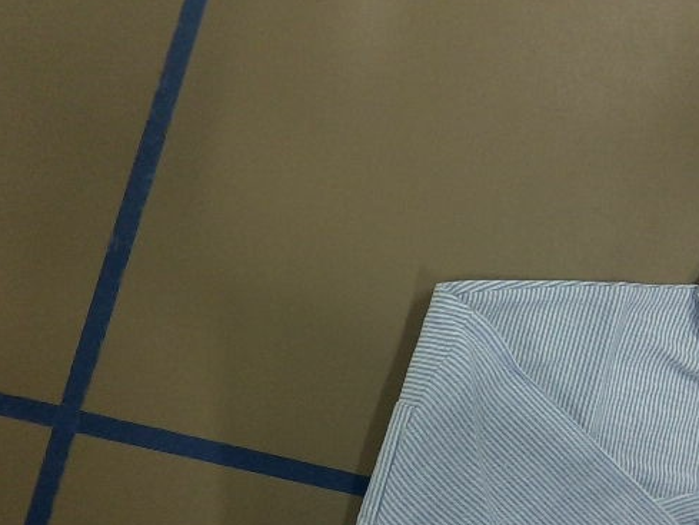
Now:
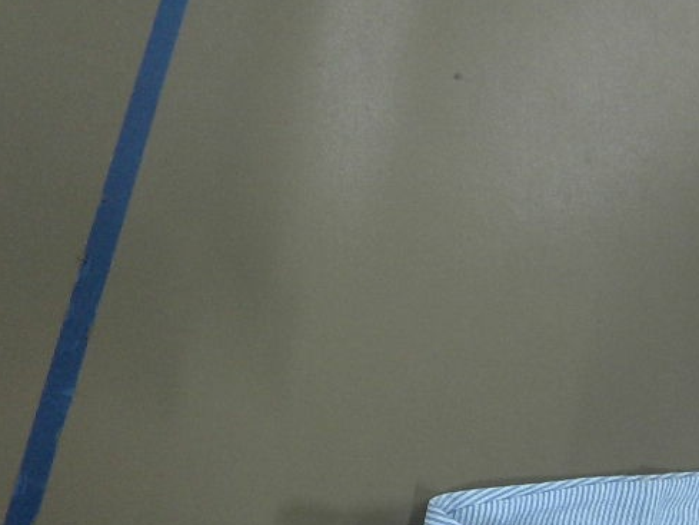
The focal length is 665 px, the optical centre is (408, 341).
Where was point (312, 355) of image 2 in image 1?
[340, 162]
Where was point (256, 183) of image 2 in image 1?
[298, 19]
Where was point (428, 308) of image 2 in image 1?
[437, 130]
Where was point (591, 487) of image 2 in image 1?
[567, 288]
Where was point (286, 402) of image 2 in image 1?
[319, 198]
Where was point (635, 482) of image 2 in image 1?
[605, 287]
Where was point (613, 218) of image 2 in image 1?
[601, 65]
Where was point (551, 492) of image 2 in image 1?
[533, 288]
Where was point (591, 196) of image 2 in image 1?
[581, 45]
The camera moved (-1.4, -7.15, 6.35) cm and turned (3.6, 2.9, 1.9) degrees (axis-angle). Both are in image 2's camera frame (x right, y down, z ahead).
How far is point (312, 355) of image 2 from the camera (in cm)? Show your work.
Match in image 1: (340, 162)
Lens distortion: small
Corrected for the turn = (340, 162) rotated by (-3.6, -2.9, -1.9) degrees = (302, 208)
Shift in y = 208 - 355 = -147 px
Pixels from centre = 208 - 341 = -133 px
Depth = (focal length * move down - pixels from centre * move ahead) / shift = (665 * (-7.15) - (-133) * 6.35) / (-147) = (-4754.75 - (-844.55)) / (-147) = -3910.2 / (-147) = 26.6 cm
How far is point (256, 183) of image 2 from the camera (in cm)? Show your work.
Match in image 1: (298, 19)
Lens distortion: small
Corrected for the turn = (298, 19) rotated by (-3.6, -2.9, -1.9) degrees = (257, 70)
Shift in y = 70 - 183 = -113 px
Pixels from centre = 70 - 341 = -271 px
Depth = (focal length * move down - pixels from centre * move ahead) / shift = (665 * (-7.15) - (-271) * 6.35) / (-113) = (-4754.75 - (-1720.85)) / (-113) = -3033.9 / (-113) = 26.8 cm
